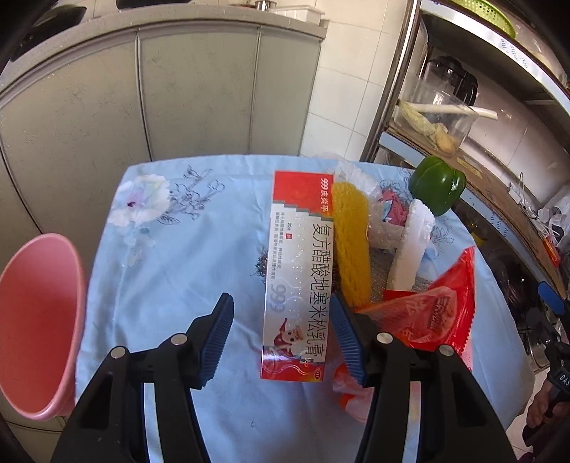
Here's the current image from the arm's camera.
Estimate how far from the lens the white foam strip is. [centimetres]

17.8

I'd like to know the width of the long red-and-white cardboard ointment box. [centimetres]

3.8

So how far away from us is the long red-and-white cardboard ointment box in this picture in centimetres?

12.6

